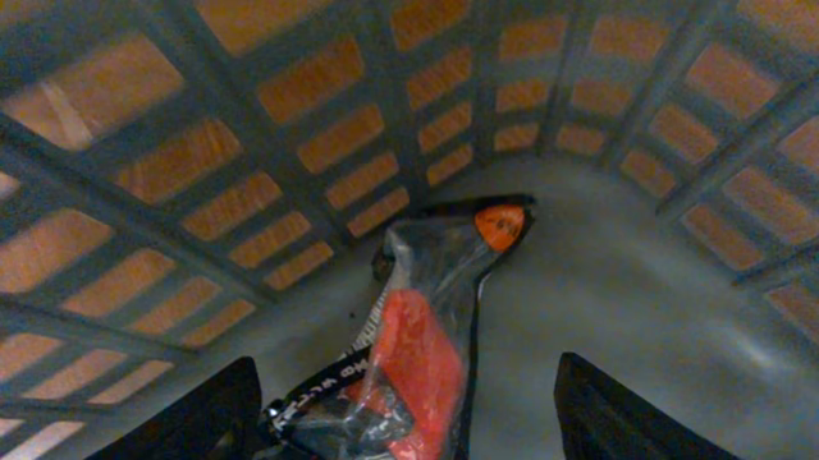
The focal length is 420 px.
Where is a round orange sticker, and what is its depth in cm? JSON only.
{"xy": [499, 221], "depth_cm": 14.5}
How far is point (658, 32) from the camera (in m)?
0.113
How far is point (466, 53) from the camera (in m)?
0.119
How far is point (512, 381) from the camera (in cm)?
15.4
